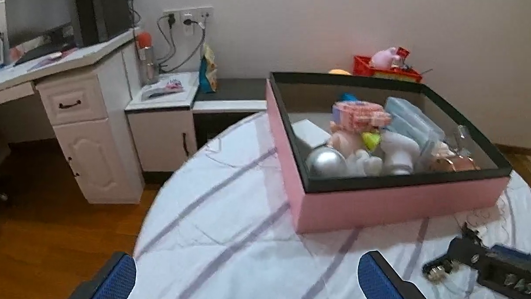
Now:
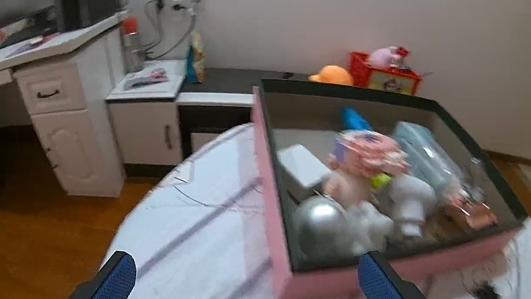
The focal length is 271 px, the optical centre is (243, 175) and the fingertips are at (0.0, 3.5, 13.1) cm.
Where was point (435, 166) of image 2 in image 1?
[422, 130]
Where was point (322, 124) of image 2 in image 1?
[327, 109]
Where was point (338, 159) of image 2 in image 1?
[336, 123]
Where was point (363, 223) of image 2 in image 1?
[359, 162]
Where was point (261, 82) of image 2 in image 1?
[271, 75]
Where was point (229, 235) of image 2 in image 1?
[254, 184]
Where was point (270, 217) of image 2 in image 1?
[287, 171]
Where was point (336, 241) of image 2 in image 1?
[339, 175]
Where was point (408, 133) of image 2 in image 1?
[397, 107]
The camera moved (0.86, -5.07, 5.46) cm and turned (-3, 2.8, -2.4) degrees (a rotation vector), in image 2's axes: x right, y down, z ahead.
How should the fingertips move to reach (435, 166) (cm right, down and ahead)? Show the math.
Match in image 1: (422, 130)
Lens distortion: too large to triangulate
Depth by eye ≈ 21.3 cm
Right of the camera ≈ 18.5 cm
Down from the camera ≈ -0.8 cm
Offset = (right, down, depth) − fingertips = (18.5, -0.8, 21.3) − (0.0, 3.5, 13.1) = (18.5, -4.3, 8.2) cm
Between the fingers? no
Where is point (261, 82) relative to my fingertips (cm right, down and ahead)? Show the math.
Match in image 1: (271, 75)
Lens distortion: too large to triangulate
Depth by eye ≈ 30.0 cm
Right of the camera ≈ 2.1 cm
Down from the camera ≈ -10.8 cm
Offset = (right, down, depth) − fingertips = (2.1, -10.8, 30.0) − (0.0, 3.5, 13.1) = (2.1, -14.3, 16.9) cm
Between the fingers? no
